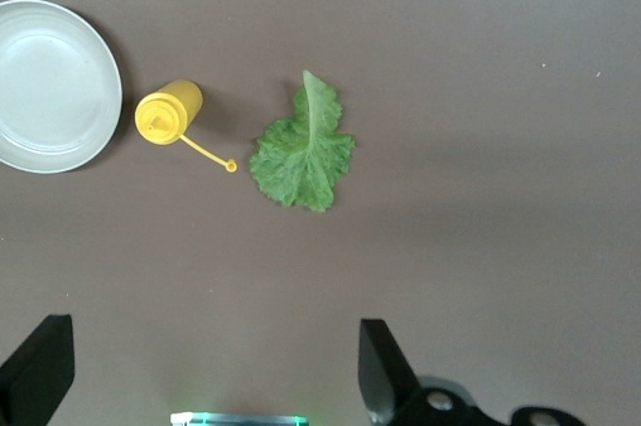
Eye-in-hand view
Operator: Which way, and how far, should the hand shift sideways to be centered on the green lettuce leaf (inches)? No need to be exact. Just the number. Count left as positive.
Robot: -3
Operator: to reach the yellow squeeze bottle do the jaws go right? (Y/N)
Robot: N.
Operator: How far does the hand have to reach forward to get level with the yellow squeeze bottle (inches)? No need to be exact. Just the number.
Robot: 11
Operator: how far is the green lettuce leaf in front of gripper along the direction its pointing
(in inches) No need to be exact. Just the number.
Robot: 16
